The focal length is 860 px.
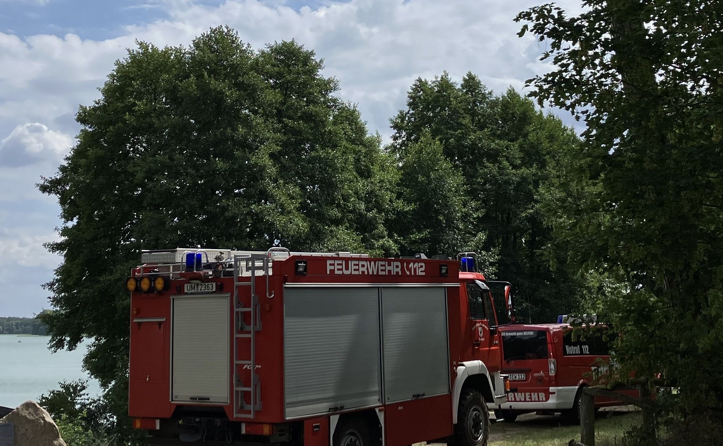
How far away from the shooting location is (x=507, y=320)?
14.9m

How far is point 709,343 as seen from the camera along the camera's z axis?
26.0 ft

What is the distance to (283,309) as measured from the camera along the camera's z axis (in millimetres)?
10510

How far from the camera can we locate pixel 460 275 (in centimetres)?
1400

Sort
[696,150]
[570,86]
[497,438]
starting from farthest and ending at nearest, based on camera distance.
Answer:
[497,438], [570,86], [696,150]

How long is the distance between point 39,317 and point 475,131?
21868mm

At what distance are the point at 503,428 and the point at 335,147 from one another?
1433cm

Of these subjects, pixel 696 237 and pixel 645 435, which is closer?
pixel 696 237

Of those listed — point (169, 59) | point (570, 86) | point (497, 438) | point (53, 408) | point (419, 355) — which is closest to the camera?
point (570, 86)

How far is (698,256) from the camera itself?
8.15m

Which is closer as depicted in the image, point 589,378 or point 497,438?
point 589,378

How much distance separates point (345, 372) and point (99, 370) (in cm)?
1904

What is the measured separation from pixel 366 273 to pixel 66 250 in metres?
20.1

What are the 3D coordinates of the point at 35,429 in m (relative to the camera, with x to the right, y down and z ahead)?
(-4.79, 3.03, 12.55)

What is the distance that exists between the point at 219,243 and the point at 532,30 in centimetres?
1724

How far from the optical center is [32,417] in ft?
41.2

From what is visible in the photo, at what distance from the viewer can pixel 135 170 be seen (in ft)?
88.4

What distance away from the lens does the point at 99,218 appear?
28155 mm

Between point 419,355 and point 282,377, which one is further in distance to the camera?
point 419,355

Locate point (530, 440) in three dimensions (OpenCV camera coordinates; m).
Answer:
(3.00, 3.89, 15.32)

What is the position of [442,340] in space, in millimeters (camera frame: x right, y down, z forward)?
(1242, 1803, 13184)

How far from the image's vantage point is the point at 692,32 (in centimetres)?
852

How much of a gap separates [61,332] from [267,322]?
20.2 meters
